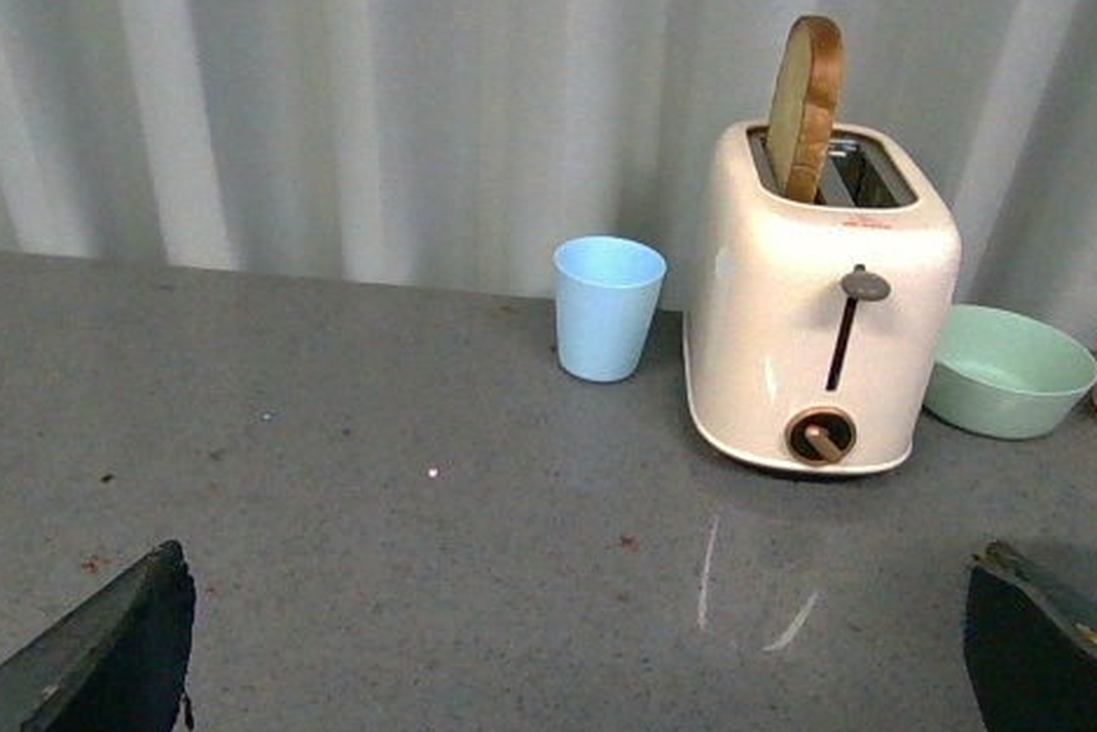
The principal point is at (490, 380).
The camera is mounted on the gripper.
Determine the 3D coordinates of the blue cup in the camera frame, defined as x right, y down, z forward, and express them in centimetres.
(7.9, -4.1, 62.5)
Give the cream toaster's coordinates in the camera frame, in centimetres, with axes x right, y down, z forward.
(17.6, -4.4, 49.4)
